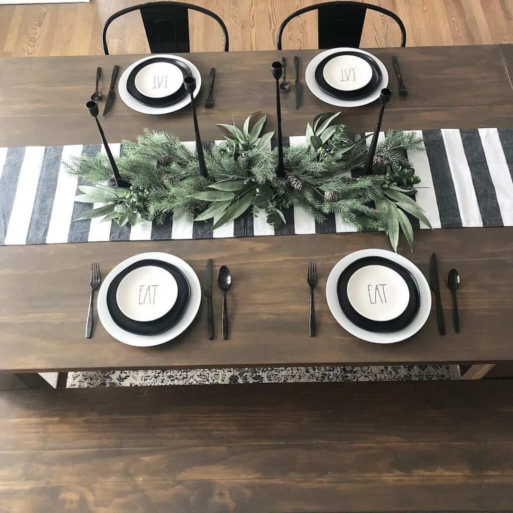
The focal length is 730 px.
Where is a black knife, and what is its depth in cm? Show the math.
Position in the image: (436, 293)
Edges: (431, 255), (443, 334)
Span in pixels = sqrt((443 - 431)^2 + (334 - 255)^2) = 80 px
True span: about 20.4 cm
Distance = focal length * true span / span in pixels = 730 * 20.4 / 80 = 186.1 cm
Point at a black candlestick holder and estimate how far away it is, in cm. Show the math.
Position in the image: (277, 77)
Edges: (276, 60), (281, 177)
Span in pixels = sqrt((281 - 276)^2 + (177 - 60)^2) = 117 px
True span: about 29.9 cm
Distance = focal length * true span / span in pixels = 730 * 29.9 / 117 = 186.6 cm
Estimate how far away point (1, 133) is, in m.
2.152
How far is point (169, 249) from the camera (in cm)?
194.6
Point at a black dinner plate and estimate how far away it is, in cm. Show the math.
Position in the image: (160, 321)
Edges: (110, 316), (190, 286)
Span in pixels = sqrt((190 - 110)^2 + (316 - 286)^2) = 85 px
True span: about 21.3 cm
Distance = focal length * true span / span in pixels = 730 * 21.3 / 85 = 182.9 cm
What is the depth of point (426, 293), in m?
1.849
